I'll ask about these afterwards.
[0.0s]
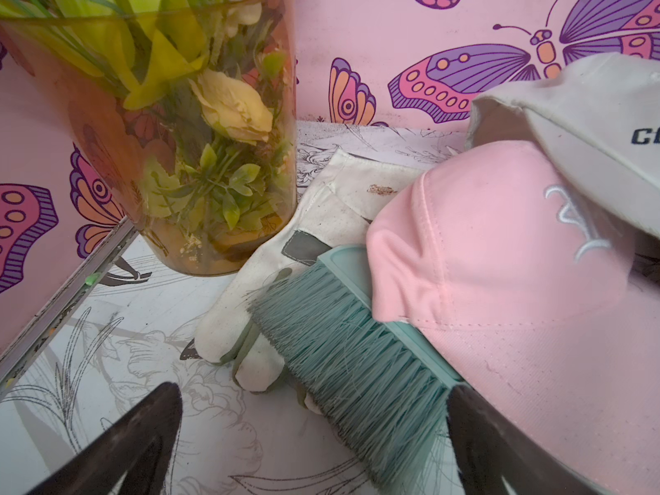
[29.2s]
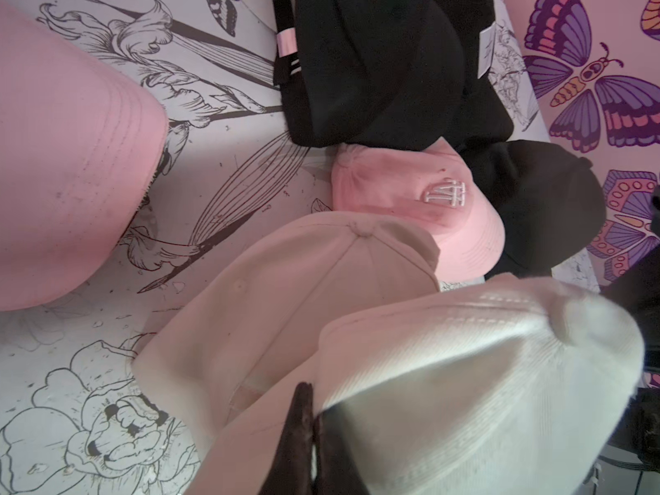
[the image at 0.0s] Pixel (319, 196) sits 10.8 inches from the camera.
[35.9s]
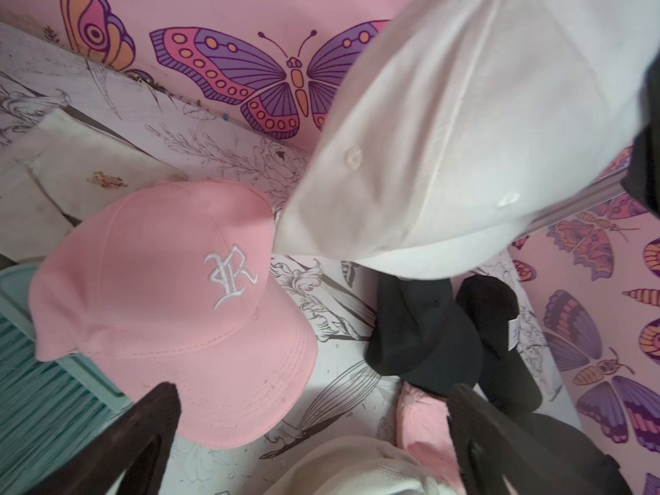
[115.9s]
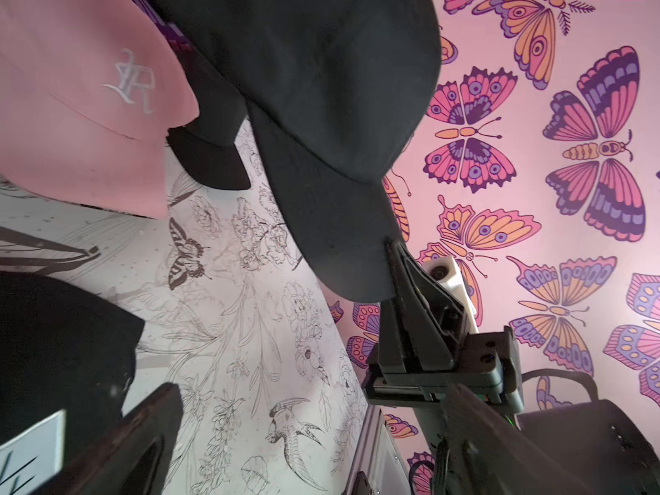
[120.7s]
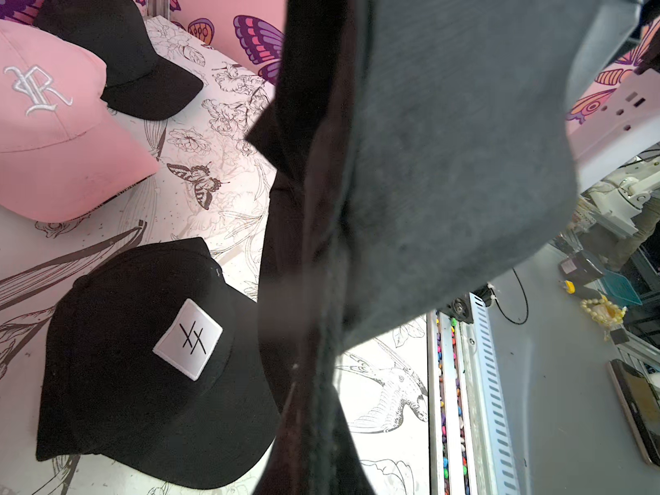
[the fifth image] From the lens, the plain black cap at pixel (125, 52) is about 15.6 inches away.
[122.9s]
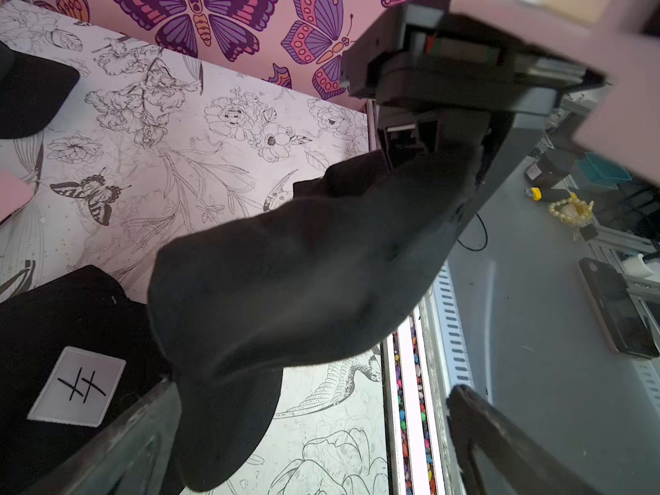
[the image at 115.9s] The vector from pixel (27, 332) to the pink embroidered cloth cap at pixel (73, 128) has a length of 6.8 inches.
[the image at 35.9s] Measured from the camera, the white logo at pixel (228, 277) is 8.2 inches away.
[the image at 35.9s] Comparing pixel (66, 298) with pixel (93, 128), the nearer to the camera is pixel (66, 298).
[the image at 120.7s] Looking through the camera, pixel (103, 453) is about 8.4 inches away.
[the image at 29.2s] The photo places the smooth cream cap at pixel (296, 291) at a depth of 5.6 inches.
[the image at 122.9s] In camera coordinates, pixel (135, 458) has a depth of 2.9 inches.
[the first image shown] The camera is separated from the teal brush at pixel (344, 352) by 6.5 inches.
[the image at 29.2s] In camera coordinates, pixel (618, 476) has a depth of 19.4 inches.
